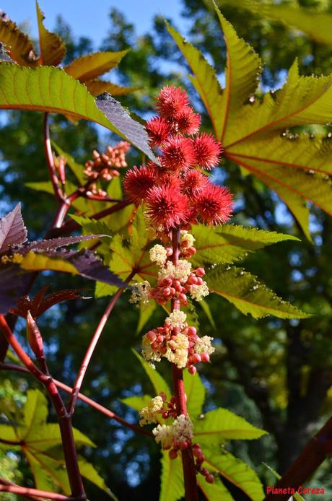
the sunlit leaf @ [249, 294] observed depth ... 16.9 in
true width of the red spiky seed pod @ [167, 206] ... 0.9 in
the bud cluster @ [178, 169] max extent ... 2.8 in
the bud cluster @ [178, 169] width estimate ... 1.9 in
the red stem @ [92, 347] tip-to-tip length ... 3.1 in
